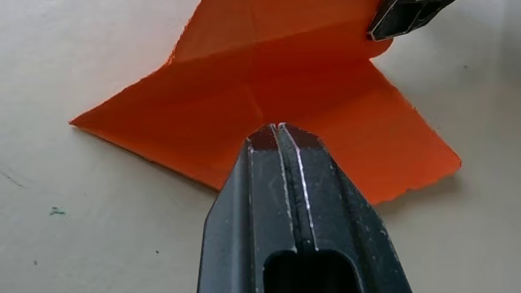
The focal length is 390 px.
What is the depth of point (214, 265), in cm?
6.0
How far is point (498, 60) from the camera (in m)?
0.221
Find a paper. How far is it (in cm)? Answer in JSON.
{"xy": [273, 49], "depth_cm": 15.2}
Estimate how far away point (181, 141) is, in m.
0.152
